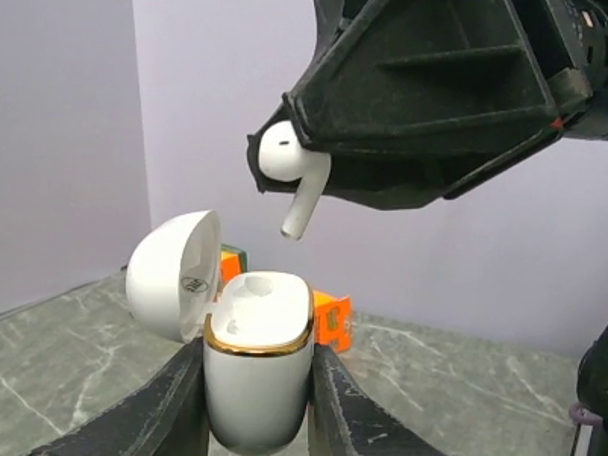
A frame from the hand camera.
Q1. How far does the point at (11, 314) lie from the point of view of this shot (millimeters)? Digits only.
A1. 803

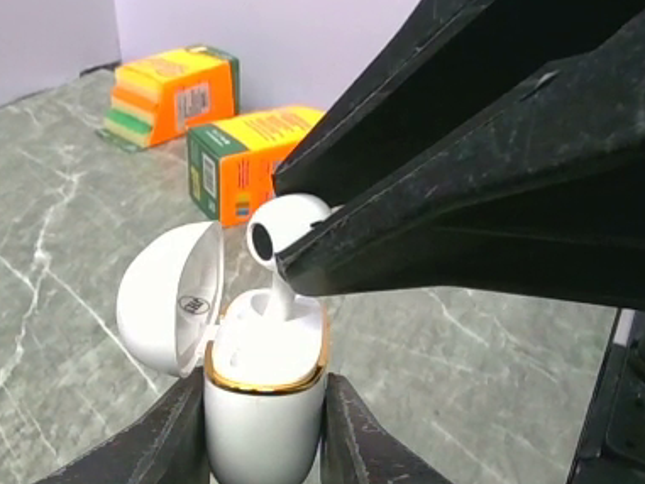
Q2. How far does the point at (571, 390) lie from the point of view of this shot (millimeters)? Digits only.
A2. 452

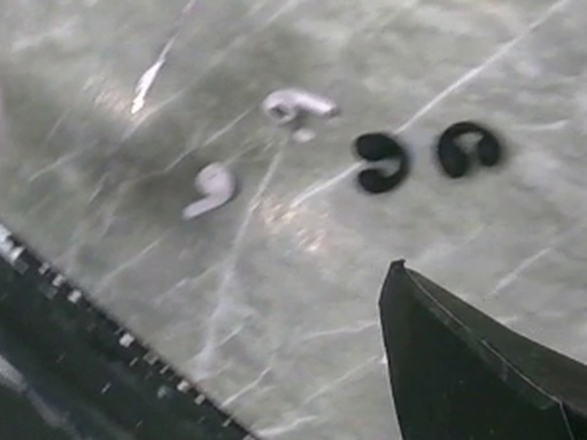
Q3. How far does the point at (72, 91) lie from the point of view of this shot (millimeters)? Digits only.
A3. 393

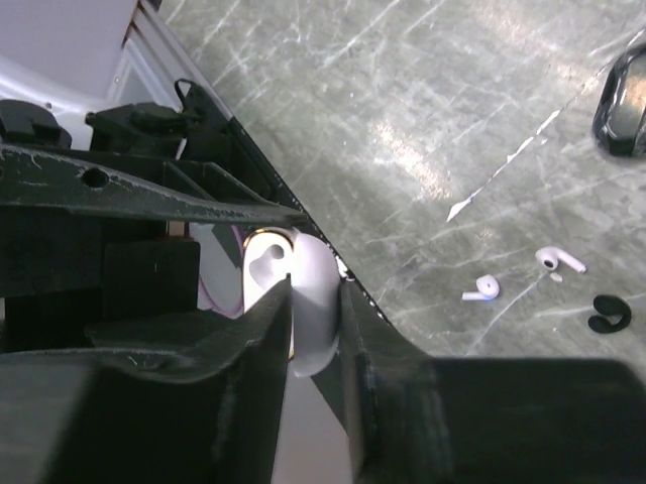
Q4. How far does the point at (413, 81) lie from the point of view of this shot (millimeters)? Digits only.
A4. 336

